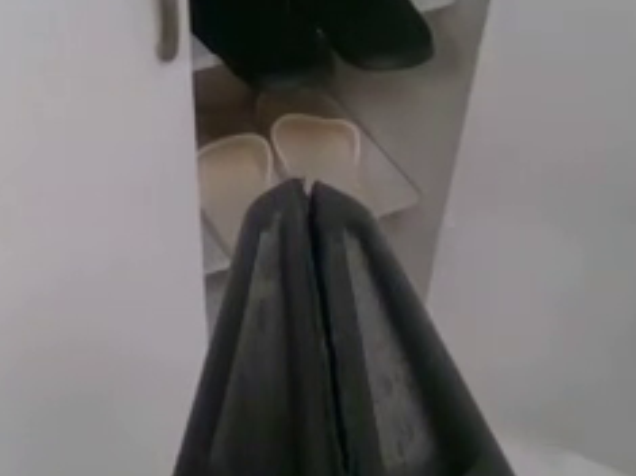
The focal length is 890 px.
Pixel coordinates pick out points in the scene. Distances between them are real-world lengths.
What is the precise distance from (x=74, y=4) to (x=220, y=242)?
0.341 meters

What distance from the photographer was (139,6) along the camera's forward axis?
47.8 cm

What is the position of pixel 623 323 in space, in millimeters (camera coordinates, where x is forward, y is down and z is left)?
(819, 76, -267)

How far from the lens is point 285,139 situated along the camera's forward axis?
0.867m

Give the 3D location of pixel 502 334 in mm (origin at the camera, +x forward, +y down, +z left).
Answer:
(896, 94, -177)

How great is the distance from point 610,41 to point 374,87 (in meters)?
0.266

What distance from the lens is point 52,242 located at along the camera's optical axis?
0.563m

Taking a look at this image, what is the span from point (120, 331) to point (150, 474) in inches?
8.68

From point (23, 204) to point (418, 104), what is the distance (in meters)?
0.386

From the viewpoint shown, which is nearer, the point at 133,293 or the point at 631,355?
the point at 133,293

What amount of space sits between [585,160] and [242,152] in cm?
30.9

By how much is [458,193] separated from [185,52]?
341 millimetres

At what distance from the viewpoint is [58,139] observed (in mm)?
511

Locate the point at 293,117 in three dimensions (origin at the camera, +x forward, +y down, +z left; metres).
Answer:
(0.868, -0.115, 0.026)

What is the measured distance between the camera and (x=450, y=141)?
0.766m

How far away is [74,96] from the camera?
0.496m

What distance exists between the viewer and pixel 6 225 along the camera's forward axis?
53.4 centimetres

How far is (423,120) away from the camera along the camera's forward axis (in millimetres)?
795

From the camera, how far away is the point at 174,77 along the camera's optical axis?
0.522 meters
